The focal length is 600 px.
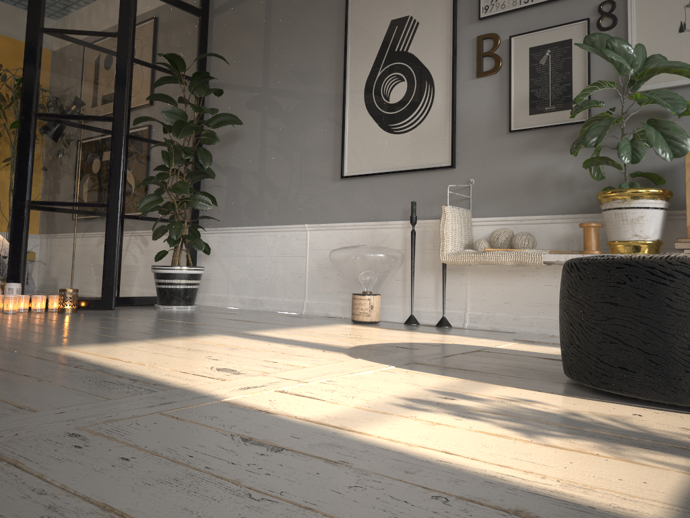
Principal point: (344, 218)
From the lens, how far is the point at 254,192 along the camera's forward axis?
4.39m

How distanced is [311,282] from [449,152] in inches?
50.5

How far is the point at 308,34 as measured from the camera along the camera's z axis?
13.8 feet

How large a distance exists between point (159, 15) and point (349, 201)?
2.16 m

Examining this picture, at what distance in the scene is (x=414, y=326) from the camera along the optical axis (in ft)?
10.8

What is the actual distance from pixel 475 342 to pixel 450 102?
148cm

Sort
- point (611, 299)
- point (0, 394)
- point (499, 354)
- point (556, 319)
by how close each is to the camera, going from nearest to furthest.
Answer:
point (0, 394) < point (611, 299) < point (499, 354) < point (556, 319)

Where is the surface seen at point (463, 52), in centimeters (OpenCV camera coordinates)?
(68, -95, 342)

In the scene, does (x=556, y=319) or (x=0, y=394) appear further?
(x=556, y=319)

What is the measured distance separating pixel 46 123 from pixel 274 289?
1816mm

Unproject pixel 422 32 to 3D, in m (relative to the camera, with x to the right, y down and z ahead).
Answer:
(0.47, -1.11, 3.57)

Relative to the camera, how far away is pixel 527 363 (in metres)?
1.95

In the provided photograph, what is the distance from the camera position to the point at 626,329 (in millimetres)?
1362

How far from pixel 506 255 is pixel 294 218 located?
5.62 feet

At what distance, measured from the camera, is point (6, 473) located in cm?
81

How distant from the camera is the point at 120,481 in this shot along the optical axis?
0.78 m

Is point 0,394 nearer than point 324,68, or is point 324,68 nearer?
point 0,394

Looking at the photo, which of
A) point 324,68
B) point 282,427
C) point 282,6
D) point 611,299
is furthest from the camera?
point 282,6

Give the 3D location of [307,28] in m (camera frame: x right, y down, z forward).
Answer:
(-0.26, -1.34, 4.20)

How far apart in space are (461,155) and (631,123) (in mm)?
888

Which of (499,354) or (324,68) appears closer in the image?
(499,354)

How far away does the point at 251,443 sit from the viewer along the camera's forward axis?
3.21 ft

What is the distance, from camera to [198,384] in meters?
1.47
